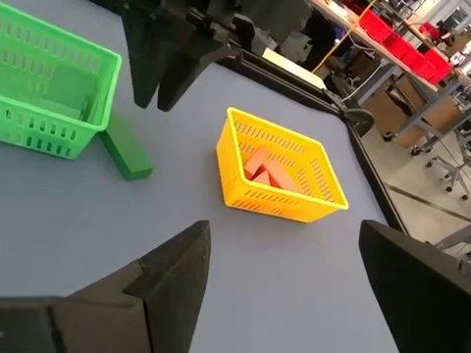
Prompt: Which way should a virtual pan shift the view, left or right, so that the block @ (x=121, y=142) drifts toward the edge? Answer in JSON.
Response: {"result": "right"}

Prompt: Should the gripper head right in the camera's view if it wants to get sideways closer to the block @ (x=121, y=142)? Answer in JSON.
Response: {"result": "no"}

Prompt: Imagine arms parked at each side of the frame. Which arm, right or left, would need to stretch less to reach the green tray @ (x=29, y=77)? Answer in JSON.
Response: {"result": "left"}

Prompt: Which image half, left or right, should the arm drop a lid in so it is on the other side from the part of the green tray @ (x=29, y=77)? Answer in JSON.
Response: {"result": "right"}

